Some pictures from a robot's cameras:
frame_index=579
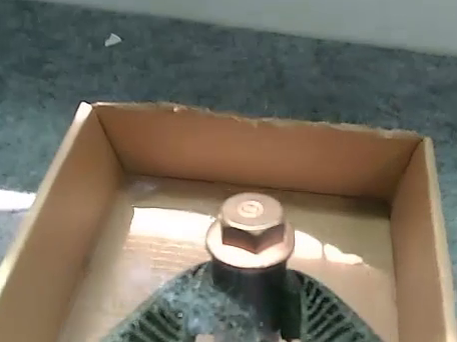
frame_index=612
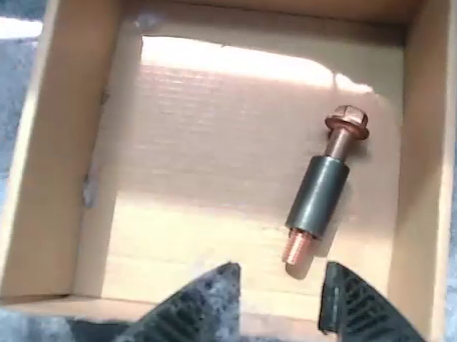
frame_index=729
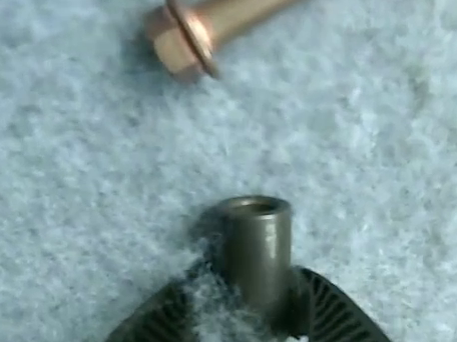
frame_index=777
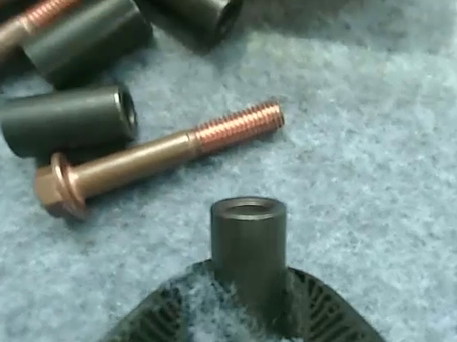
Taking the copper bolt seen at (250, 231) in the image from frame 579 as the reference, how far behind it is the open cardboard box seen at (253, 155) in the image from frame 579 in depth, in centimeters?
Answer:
about 11.9 centimeters
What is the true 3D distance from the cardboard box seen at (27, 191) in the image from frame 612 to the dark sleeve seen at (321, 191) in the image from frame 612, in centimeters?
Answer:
about 11.1 centimeters
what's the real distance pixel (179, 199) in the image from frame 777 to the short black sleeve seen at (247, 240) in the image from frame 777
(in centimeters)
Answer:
about 4.9 centimeters
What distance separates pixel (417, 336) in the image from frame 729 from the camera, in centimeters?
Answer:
about 12.1 centimeters
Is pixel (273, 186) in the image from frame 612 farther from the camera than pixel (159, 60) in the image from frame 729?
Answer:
yes
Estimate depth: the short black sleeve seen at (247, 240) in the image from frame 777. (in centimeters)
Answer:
about 10.1 centimeters
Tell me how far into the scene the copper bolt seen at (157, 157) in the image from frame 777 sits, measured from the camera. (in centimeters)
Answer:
about 13.7 centimeters
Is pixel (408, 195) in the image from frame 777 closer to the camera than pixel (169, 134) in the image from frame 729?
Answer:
no
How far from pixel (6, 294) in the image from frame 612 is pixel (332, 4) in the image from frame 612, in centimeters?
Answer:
about 17.9 centimeters
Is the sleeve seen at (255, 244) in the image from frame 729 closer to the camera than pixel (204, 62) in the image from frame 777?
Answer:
yes
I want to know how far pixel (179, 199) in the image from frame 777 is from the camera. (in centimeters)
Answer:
about 14.5 centimeters
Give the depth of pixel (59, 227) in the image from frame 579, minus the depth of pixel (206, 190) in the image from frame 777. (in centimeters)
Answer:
4.3 centimeters
